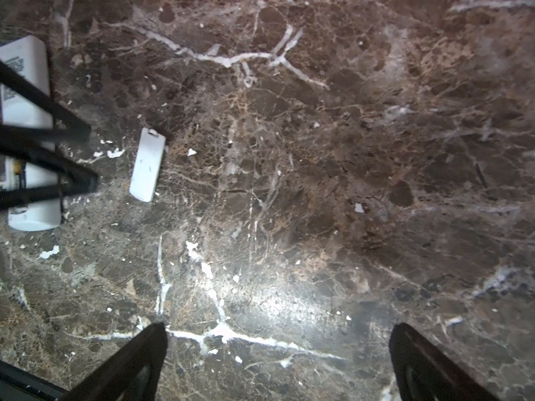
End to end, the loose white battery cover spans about 63 mm.
